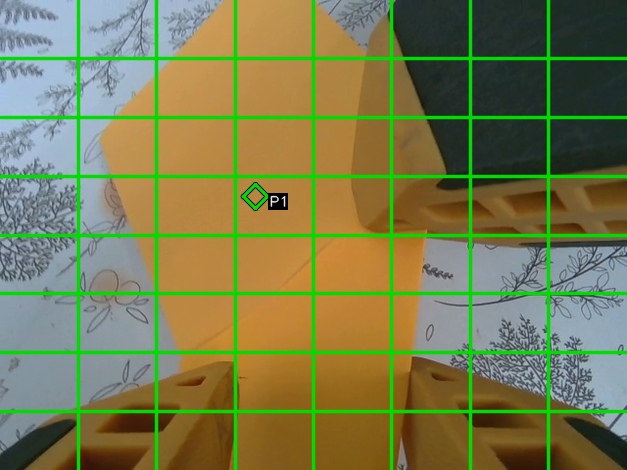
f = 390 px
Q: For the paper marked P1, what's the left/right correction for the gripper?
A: 0.7 in to the left.
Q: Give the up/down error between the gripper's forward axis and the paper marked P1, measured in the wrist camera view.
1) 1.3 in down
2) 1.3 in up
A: 2)
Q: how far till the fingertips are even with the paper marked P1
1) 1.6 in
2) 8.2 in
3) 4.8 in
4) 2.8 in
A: 1)
